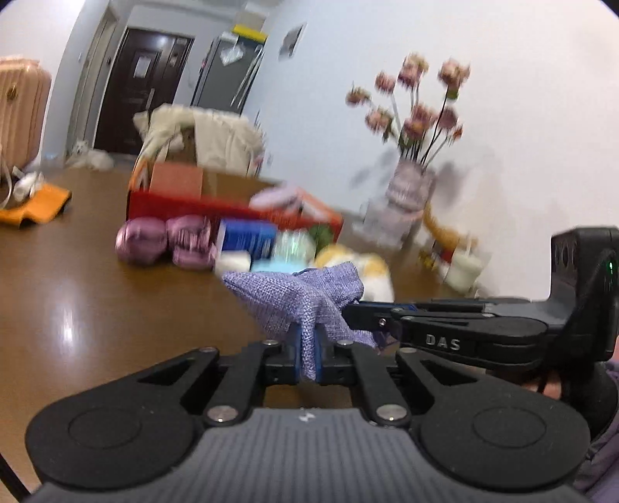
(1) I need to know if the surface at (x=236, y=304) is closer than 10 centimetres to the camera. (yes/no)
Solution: no
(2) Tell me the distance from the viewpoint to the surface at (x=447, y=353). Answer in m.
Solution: about 0.14 metres
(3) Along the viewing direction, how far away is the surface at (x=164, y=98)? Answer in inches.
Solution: about 142 inches
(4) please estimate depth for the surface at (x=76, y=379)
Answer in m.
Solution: about 0.14 metres
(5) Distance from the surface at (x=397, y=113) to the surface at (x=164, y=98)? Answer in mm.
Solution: about 4171 millimetres
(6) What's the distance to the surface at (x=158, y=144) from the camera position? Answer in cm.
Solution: about 98 centimetres
